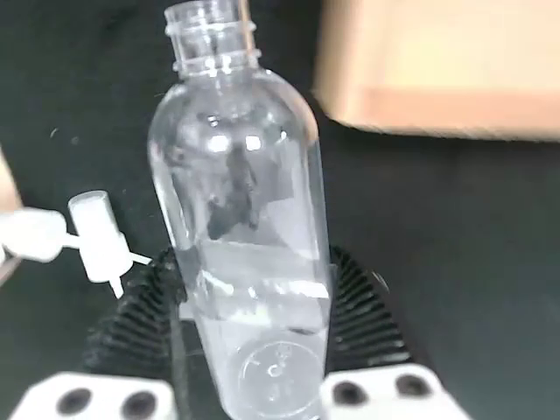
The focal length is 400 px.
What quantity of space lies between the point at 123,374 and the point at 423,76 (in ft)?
0.568

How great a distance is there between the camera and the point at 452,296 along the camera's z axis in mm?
260

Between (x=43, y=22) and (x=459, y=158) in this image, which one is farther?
(x=459, y=158)

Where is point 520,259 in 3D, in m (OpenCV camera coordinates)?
(0.155, 0.034, 0.253)

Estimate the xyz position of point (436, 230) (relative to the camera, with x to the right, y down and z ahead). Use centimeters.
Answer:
(9.5, 1.4, 23.5)

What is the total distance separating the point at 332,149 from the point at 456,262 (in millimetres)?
114

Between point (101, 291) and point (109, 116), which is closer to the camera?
point (109, 116)

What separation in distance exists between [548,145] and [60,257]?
27.3 centimetres

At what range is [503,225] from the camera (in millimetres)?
239

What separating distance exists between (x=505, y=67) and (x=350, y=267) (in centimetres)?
13.8

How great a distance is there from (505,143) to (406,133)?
5.7 cm

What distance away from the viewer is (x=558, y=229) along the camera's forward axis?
245mm

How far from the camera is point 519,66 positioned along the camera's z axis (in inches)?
7.41

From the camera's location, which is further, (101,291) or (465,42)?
(101,291)

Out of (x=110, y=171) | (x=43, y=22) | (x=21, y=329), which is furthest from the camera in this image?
(x=21, y=329)

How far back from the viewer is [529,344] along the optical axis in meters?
0.290

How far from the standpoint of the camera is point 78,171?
0.196 meters

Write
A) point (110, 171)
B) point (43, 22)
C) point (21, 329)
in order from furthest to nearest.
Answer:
1. point (21, 329)
2. point (110, 171)
3. point (43, 22)

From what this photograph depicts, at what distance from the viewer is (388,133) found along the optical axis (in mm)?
203

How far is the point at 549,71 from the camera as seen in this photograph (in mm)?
190

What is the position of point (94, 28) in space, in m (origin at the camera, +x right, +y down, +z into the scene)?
(-0.074, -0.073, 0.165)

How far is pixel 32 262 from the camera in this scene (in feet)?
0.719
